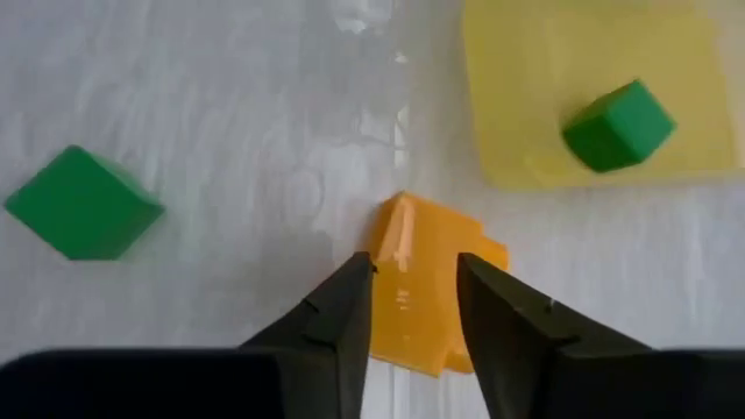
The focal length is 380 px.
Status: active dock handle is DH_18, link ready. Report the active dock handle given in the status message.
DH_18
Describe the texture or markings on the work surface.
faint streaks with shiny glare spots
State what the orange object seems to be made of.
smooth, glossy plastic
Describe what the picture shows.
Two black gripper fingers are positioned around an orange block on a pale grey surface, with one green block to the left and another on a yellow tray-like object at the upper right.
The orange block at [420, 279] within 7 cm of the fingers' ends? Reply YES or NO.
YES
